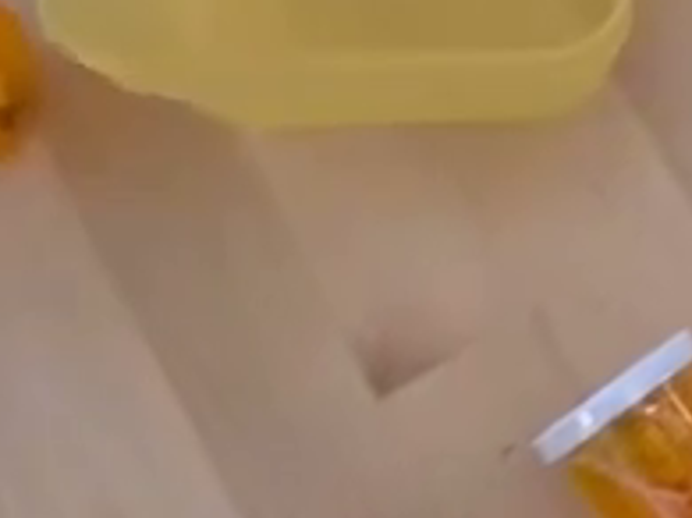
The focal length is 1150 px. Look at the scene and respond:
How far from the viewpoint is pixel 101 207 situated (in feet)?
1.08

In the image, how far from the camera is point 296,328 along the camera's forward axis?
30.9 cm

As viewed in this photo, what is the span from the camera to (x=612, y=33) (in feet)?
0.78

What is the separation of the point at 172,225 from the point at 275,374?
49mm

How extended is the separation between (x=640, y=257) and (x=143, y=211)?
13.3cm

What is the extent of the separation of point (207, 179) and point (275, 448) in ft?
0.24

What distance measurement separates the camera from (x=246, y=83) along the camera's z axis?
269mm

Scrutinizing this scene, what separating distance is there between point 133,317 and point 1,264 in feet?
0.13

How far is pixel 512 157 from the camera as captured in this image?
30.2cm

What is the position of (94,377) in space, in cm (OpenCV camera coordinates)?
(-6.5, 3.2, 32.1)

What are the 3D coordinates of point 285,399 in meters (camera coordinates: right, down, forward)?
(-0.015, 0.037, 0.307)

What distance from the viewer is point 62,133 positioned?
336mm

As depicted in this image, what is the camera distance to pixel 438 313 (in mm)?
300

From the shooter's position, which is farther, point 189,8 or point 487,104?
point 189,8

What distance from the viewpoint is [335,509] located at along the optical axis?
29.8cm

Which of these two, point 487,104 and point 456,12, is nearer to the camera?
point 487,104

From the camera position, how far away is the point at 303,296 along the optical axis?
310mm

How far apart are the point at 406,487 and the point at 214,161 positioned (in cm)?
10.1

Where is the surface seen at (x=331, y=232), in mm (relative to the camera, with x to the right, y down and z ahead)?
(-2, -7, 311)

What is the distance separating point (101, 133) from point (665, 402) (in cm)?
17.3
